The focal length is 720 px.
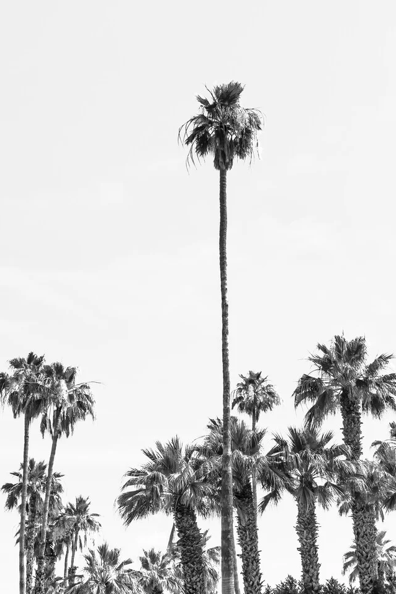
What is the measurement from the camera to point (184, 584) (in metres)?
29.6

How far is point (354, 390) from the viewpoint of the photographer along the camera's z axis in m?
36.4

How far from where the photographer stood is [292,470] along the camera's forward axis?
32.2 meters

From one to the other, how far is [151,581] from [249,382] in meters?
24.0

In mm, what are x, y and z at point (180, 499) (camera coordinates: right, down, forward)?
(-697, 8291, 29604)

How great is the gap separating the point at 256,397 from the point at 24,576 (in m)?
23.2

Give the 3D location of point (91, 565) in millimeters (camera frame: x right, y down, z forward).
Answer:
(-5131, 12955, 34917)

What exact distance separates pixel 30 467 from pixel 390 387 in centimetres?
2897

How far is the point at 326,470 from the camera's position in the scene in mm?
32108

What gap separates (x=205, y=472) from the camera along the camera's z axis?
29311 mm

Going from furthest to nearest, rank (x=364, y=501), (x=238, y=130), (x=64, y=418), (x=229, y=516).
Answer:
(x=64, y=418)
(x=364, y=501)
(x=238, y=130)
(x=229, y=516)

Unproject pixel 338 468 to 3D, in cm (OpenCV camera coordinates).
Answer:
(635, 777, 3277)

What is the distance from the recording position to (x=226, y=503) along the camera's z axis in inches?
951

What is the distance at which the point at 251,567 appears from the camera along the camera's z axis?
105 feet

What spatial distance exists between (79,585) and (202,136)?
21531 mm

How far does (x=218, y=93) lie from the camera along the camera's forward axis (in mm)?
28490

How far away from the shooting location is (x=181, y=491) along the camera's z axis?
96.9 feet

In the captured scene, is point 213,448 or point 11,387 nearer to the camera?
point 213,448

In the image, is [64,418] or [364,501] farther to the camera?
[64,418]

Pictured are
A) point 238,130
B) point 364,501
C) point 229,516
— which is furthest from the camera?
point 364,501

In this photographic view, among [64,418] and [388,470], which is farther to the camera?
[64,418]

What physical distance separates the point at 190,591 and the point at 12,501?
27.6 meters

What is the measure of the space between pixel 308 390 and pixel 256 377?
21745 mm
